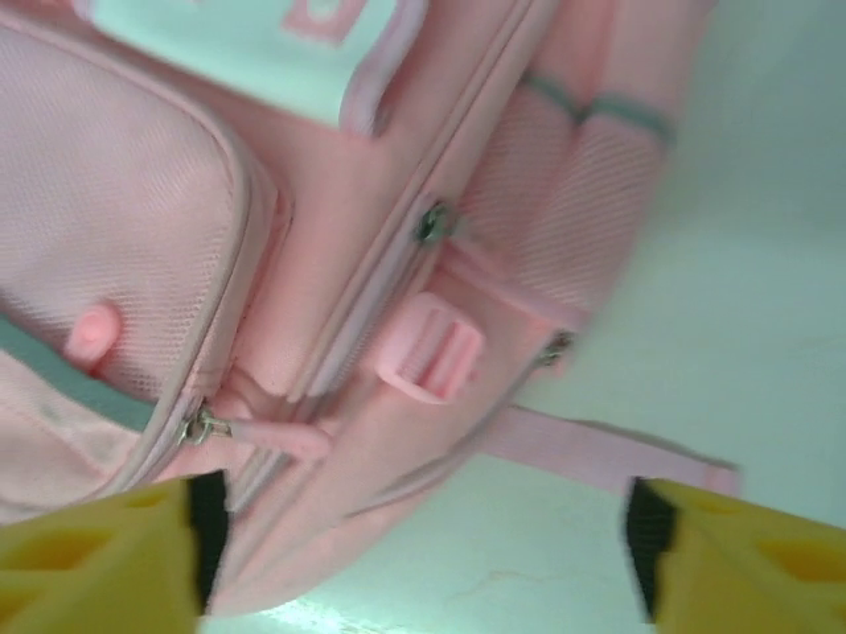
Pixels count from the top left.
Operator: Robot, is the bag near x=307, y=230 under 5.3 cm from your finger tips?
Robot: No.
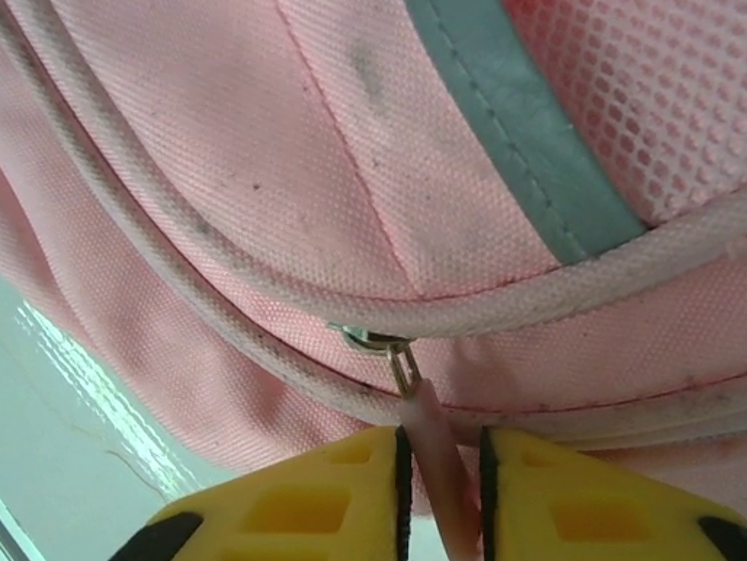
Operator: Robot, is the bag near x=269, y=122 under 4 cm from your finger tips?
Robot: No.
